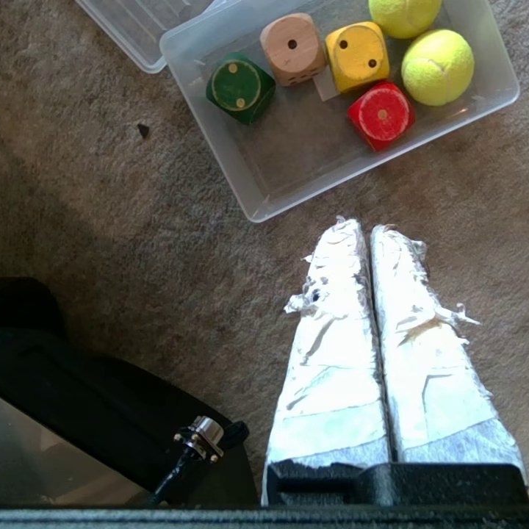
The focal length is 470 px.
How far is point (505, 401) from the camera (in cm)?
56.3
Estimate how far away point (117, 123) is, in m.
0.49
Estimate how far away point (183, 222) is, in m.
0.51
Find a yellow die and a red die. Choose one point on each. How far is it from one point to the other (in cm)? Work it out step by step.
Yellow die: at (357, 52), depth ≈ 42.1 cm
Red die: at (383, 111), depth ≈ 43.4 cm
Difference across the image ≈ 5.5 cm
Depth difference = 43.4 - 42.1 = 1.3 cm
Distance = sqrt(difference across the image^2 + depth difference^2) = sqrt(5.5^2 + 1.3^2) = 5.7 cm
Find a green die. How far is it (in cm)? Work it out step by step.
Position in the image: (239, 90)
Opposite edges: (216, 70), (266, 107)
Apparent size = sqrt((266 - 216)^2 + (107 - 70)^2) = 62 px
Physical size ≈ 5.5 cm
Depth = focal length * physical size / apparent size = 470 * 5.5 / 62 = 41.7 cm
